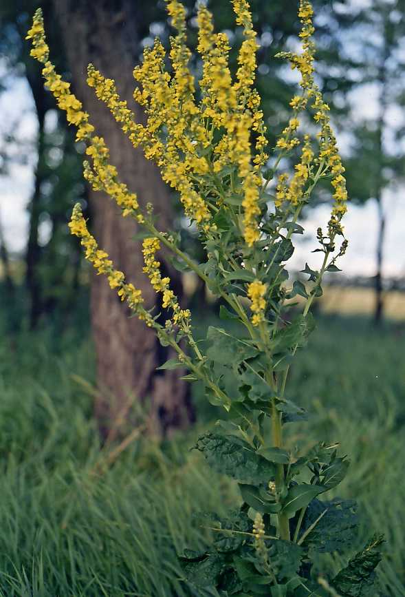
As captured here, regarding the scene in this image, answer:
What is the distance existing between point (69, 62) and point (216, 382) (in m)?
3.55

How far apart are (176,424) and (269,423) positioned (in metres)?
0.82

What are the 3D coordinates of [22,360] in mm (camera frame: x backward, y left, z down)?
(-6285, 1855, 637)

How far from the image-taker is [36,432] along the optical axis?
449 cm

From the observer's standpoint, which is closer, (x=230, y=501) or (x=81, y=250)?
(x=230, y=501)

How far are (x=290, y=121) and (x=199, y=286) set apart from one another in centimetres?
945

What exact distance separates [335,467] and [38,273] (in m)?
6.90

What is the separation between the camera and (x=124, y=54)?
447cm

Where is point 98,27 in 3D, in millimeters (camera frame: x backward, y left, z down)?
(-4477, 761, -1987)

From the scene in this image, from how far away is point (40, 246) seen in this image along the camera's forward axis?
9.23m

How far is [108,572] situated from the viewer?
2.65 metres

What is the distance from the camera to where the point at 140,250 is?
177 inches

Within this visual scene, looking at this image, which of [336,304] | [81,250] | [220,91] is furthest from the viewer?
[336,304]

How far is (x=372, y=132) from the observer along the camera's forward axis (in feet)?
33.4

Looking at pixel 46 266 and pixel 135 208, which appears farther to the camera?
pixel 46 266

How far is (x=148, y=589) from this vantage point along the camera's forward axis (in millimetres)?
2570

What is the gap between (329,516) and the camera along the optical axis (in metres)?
2.03

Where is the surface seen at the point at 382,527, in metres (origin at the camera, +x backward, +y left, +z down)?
(-3.30, -0.97, 1.24)

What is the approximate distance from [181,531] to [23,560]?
769mm

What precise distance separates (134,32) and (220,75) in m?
3.30

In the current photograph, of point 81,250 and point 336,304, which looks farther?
point 336,304

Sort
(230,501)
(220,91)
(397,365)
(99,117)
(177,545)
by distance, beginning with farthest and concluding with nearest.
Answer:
(397,365) → (99,117) → (230,501) → (177,545) → (220,91)

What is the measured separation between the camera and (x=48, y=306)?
29.9ft
